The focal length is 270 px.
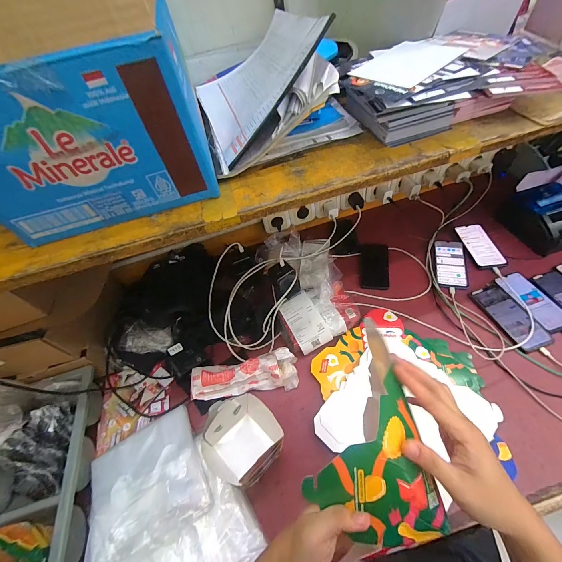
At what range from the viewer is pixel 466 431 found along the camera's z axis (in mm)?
235

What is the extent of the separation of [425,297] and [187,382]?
630 millimetres

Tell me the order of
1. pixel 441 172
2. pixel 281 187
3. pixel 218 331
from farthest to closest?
1. pixel 441 172
2. pixel 218 331
3. pixel 281 187

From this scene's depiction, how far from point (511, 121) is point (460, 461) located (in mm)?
474

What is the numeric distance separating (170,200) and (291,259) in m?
0.428

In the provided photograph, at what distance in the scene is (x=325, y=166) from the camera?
1.291 feet

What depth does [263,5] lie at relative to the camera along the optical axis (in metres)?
0.535

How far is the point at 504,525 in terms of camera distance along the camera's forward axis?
0.213m

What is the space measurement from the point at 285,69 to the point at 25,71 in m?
0.292

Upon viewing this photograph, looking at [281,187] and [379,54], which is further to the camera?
[379,54]

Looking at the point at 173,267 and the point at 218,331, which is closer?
the point at 218,331

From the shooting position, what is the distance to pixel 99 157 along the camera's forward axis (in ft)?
0.984

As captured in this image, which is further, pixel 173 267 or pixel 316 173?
pixel 173 267

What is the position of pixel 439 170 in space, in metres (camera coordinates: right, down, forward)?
(0.494, -0.344, 0.846)

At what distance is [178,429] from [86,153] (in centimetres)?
52.2

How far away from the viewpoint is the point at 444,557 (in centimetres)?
41.2

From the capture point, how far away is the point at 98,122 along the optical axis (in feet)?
0.899

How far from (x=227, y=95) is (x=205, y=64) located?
0.488ft

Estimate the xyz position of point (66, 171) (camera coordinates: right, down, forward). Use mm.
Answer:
(-238, -122, 300)

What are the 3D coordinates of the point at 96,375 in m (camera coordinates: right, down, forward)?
(-0.448, 0.229, 0.658)

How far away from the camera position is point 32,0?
0.223 metres

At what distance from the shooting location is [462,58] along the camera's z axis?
1.287 ft

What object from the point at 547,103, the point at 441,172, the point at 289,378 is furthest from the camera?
the point at 441,172
